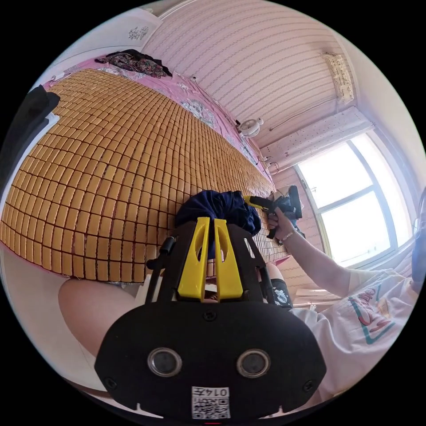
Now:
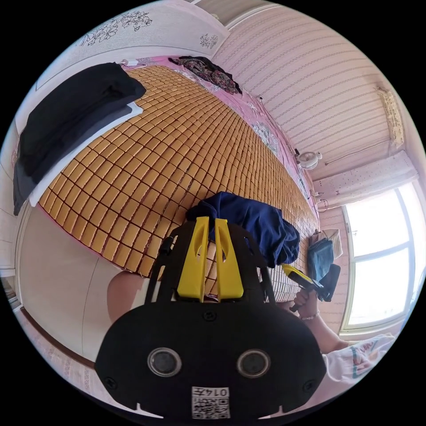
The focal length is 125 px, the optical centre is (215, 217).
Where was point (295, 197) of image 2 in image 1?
[240, 163]
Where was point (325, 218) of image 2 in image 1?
[279, 181]
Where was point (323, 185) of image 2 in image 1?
[271, 150]
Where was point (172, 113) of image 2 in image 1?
[91, 111]
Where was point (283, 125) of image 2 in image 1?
[221, 100]
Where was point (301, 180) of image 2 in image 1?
[245, 148]
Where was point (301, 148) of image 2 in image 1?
[242, 119]
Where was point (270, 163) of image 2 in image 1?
[204, 135]
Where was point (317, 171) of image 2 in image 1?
[263, 139]
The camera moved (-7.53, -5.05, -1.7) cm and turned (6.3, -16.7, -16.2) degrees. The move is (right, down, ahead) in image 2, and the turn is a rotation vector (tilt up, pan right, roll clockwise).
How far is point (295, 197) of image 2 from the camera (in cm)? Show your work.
In image 1: (240, 163)
Lens distortion: too large to triangulate
Depth by eye ≈ 76.1 cm
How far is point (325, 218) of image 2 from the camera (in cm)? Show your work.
In image 1: (279, 181)
Lens distortion: too large to triangulate
Depth by eye ≈ 152.5 cm
